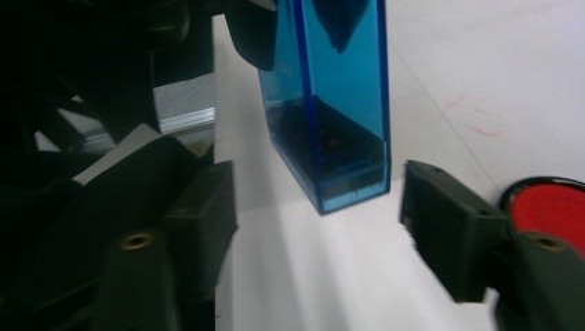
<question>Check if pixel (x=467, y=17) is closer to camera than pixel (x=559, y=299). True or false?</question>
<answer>false</answer>
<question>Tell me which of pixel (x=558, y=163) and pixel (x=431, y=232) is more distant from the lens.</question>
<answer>pixel (x=558, y=163)</answer>
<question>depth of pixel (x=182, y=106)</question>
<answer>approximately 1396 mm</answer>
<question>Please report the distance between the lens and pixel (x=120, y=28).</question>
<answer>approximately 253 mm</answer>
